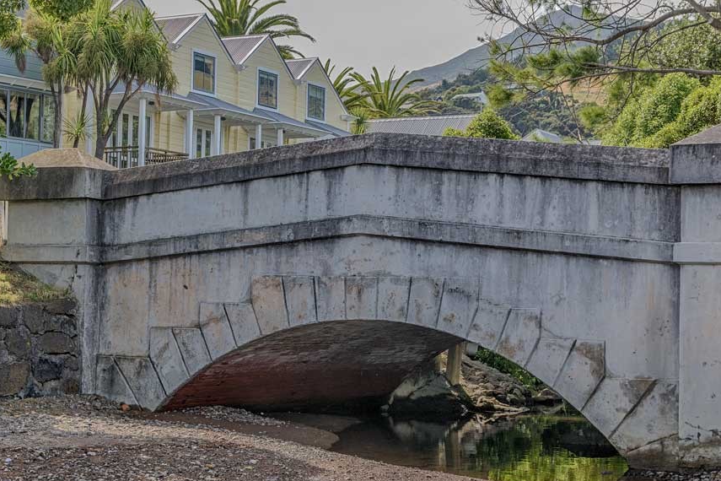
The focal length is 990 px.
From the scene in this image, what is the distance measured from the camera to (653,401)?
8270 millimetres

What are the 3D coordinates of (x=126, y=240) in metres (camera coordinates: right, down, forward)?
(-2.50, 0.00, 10.65)

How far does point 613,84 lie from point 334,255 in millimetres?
8637

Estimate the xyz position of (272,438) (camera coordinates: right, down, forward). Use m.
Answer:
(-0.88, 1.99, 9.95)

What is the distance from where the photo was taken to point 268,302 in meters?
9.71

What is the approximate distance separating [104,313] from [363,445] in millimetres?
3202

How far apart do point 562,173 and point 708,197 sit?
4.04 feet

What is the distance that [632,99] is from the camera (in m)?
17.9

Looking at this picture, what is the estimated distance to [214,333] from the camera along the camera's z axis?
10024 mm

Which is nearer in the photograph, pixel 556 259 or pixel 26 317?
pixel 556 259

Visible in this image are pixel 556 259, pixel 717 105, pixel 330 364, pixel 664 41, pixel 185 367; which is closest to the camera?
pixel 556 259

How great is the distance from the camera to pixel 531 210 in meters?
8.69

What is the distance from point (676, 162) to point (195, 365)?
16.8ft

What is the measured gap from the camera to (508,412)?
49.2 ft

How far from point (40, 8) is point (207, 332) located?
5.09 m

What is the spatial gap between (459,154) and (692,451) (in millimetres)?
3209

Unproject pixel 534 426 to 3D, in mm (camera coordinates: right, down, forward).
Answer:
(2377, 2545, 13499)

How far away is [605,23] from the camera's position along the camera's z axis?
15.3 meters

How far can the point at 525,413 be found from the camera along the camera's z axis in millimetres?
14965

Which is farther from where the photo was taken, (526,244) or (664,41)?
(664,41)

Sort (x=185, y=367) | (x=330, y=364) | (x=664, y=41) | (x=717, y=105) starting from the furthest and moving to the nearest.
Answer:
(x=664, y=41) > (x=717, y=105) > (x=330, y=364) > (x=185, y=367)

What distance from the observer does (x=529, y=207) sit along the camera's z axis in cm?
870

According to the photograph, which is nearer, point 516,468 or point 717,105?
point 516,468
